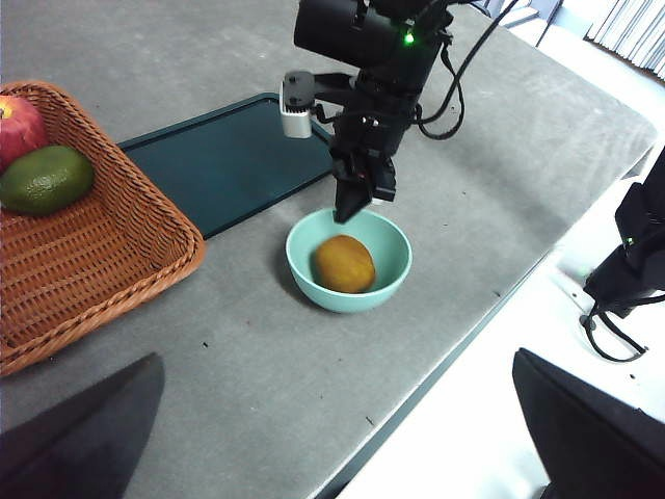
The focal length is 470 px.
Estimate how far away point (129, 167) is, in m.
0.444
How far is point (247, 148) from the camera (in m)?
0.587
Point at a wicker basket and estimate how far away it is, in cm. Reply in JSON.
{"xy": [73, 259], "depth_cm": 43.0}
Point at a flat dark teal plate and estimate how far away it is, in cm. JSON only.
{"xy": [224, 161], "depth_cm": 56.3}
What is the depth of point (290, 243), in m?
0.451
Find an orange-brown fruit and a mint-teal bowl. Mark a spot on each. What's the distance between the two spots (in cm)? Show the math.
Orange-brown fruit: at (344, 263), depth: about 45.6 cm
Mint-teal bowl: at (297, 259), depth: about 46.2 cm
Gap across the image: about 4.6 cm
Depth gap = 46.2 - 45.6 = 0.6 cm
Straight-line distance = sqrt(gap across the image^2 + depth gap^2) = sqrt(4.6^2 + 0.6^2) = 4.6 cm
